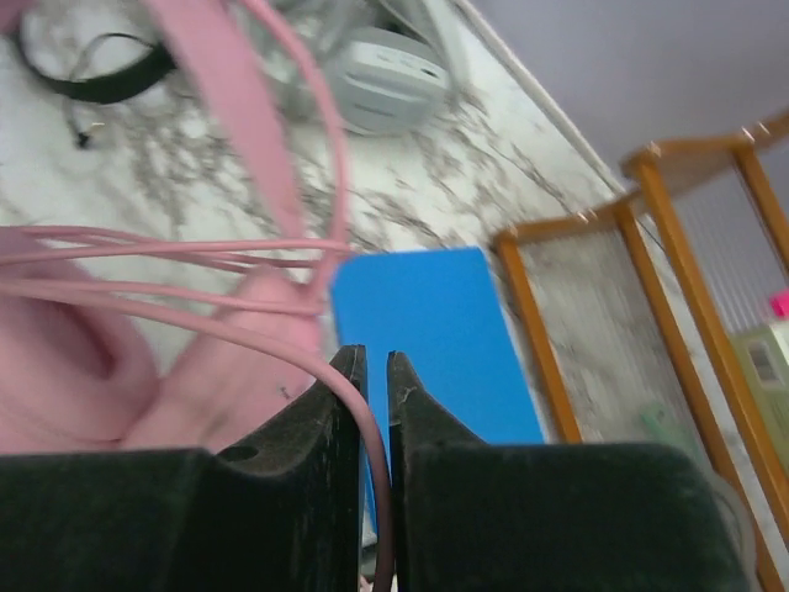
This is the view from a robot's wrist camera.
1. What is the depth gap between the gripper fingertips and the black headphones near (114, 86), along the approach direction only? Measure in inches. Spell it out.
Eleven inches.
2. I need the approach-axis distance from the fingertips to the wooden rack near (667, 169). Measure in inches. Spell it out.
Nine inches.
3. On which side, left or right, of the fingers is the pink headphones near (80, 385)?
Left.
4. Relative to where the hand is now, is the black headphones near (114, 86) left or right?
Left.
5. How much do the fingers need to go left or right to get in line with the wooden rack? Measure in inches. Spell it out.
Right by eight inches.
